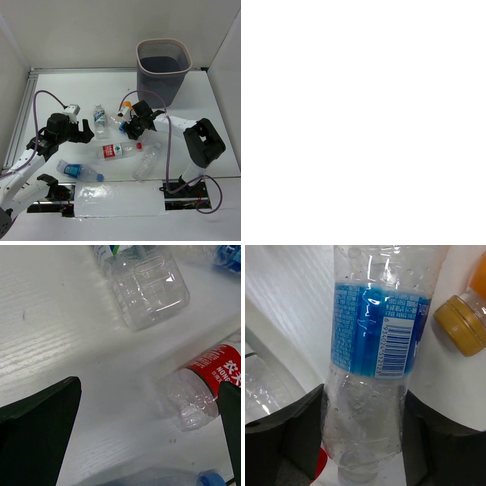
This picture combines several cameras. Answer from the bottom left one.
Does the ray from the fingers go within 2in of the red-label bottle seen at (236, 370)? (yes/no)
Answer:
No
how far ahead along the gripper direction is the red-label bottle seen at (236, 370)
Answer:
It's 0.072m.
